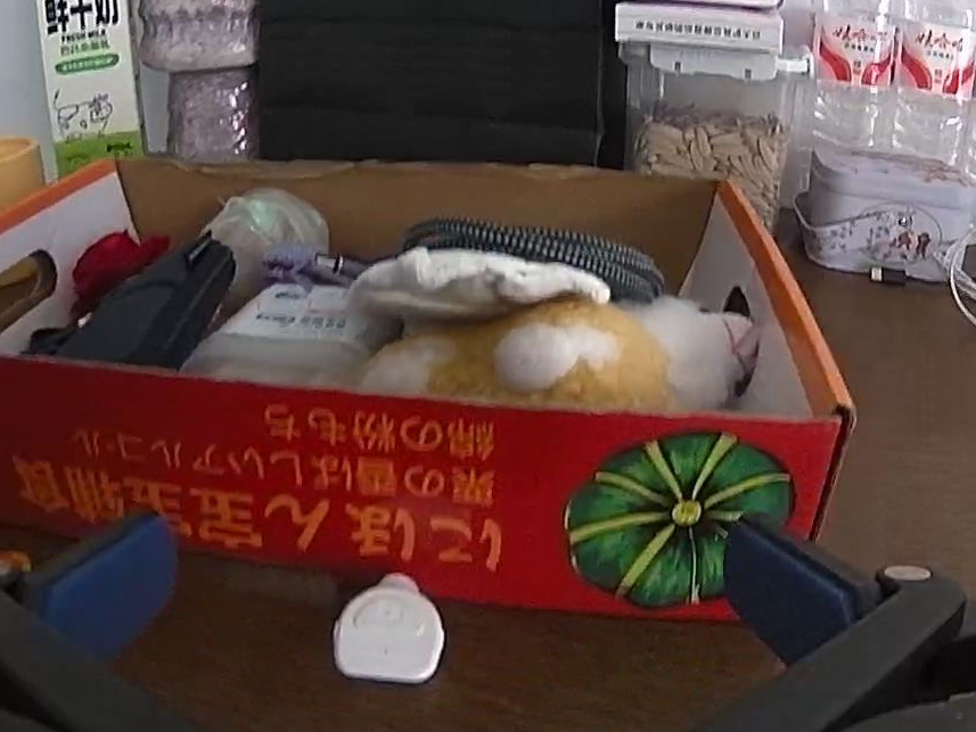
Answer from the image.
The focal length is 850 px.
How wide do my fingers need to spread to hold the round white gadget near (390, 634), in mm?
~28 mm
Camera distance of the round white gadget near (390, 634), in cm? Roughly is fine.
~21 cm
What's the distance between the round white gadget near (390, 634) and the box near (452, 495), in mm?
~40 mm
